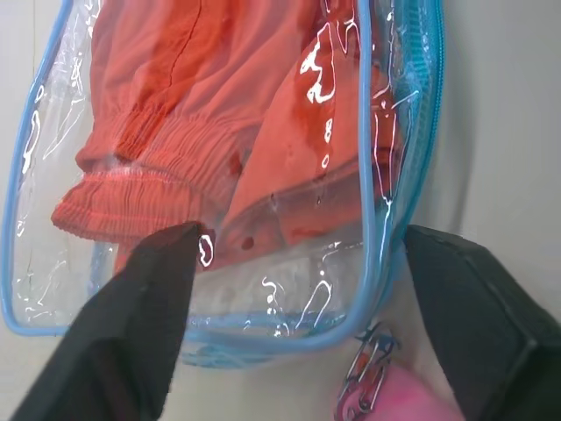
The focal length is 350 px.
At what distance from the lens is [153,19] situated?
0.160 meters

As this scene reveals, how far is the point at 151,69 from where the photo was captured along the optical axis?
0.499 feet

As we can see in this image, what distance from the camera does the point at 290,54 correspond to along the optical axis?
0.422ft

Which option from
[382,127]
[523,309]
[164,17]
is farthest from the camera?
[164,17]

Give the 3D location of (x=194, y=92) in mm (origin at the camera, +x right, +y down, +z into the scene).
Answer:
(-36, -49, 142)

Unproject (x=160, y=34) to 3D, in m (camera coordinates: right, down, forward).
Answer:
(-0.054, -0.080, 0.155)

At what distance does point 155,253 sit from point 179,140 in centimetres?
7.4

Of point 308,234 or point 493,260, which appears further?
point 308,234

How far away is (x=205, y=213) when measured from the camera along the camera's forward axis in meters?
0.133

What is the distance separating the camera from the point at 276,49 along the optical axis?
13.2 cm

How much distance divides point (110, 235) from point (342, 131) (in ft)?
0.343

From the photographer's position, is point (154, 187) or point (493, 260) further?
point (154, 187)

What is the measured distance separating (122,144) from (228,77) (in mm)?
53

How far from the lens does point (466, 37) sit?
128 mm

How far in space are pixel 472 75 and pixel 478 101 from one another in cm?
1.0

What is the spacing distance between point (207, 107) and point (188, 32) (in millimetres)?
40

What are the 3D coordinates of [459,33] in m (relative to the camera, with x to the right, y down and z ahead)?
(0.068, -0.068, 0.129)

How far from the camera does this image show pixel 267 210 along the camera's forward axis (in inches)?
4.80

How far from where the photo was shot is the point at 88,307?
0.208ft

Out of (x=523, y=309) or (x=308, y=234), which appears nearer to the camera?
(x=523, y=309)

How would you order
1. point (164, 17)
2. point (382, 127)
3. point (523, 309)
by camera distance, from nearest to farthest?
1. point (523, 309)
2. point (382, 127)
3. point (164, 17)

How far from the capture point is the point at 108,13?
17.7 cm
